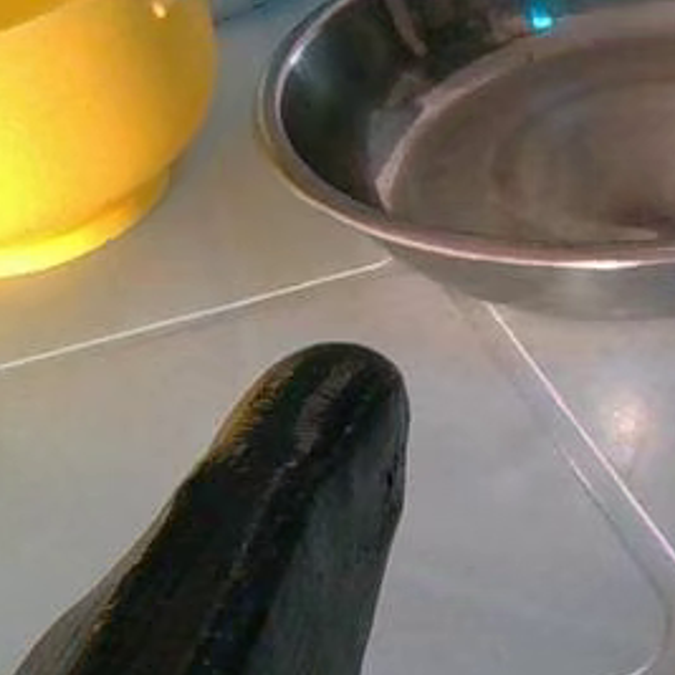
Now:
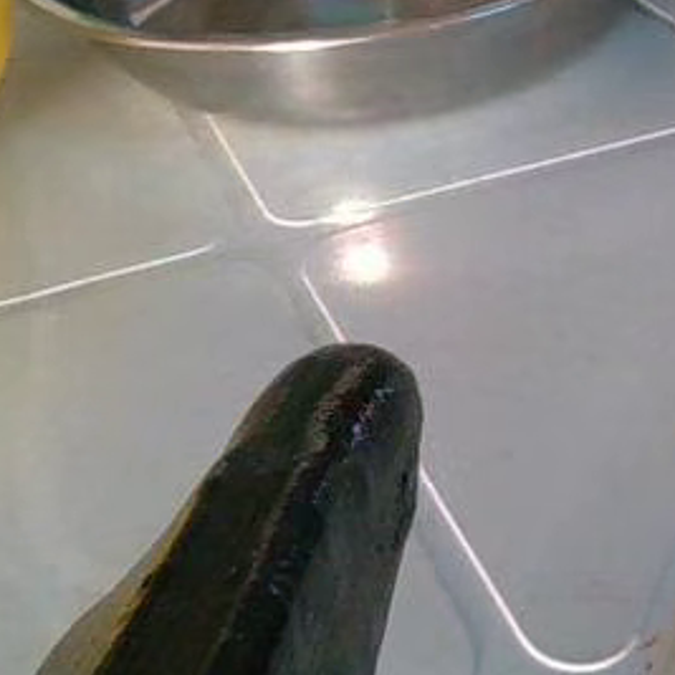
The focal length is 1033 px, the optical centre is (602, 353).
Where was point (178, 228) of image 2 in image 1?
[357, 250]
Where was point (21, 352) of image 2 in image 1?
[233, 359]
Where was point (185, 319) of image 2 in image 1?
[374, 330]
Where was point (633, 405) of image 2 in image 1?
out of view
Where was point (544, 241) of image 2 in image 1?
out of view
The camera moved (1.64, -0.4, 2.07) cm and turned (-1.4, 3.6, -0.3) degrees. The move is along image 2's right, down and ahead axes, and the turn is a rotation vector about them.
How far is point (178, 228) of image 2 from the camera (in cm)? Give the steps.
In image 1: (357, 250)
Lens distortion: small
With the camera's turn undone = (357, 250) rotated by (1.4, -3.6, 0.3) degrees = (287, 221)
Parallax in x = 287 - 178 = 109 px
Pixels from centre = 287 - 602 = -315 px
Depth = (focal length · move right - pixels from centre · move ahead) / parallax = (1033 · 1.64 - (-315) · 2.07) / 109 = (1694.12 - (-652.05)) / 109 = 2346.17 / 109 = 21.5 cm
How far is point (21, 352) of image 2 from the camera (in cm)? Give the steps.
In image 1: (233, 359)
Lens distortion: small
With the camera's turn undone = (233, 359) rotated by (1.4, -3.6, 0.3) degrees = (158, 331)
Parallax in x = 158 - 21 = 137 px
Pixels from centre = 158 - 602 = -444 px
Depth = (focal length · move right - pixels from centre · move ahead) / parallax = (1033 · 1.64 - (-444) · 2.07) / 137 = (1694.12 - (-919.08)) / 137 = 2613.2 / 137 = 19.1 cm
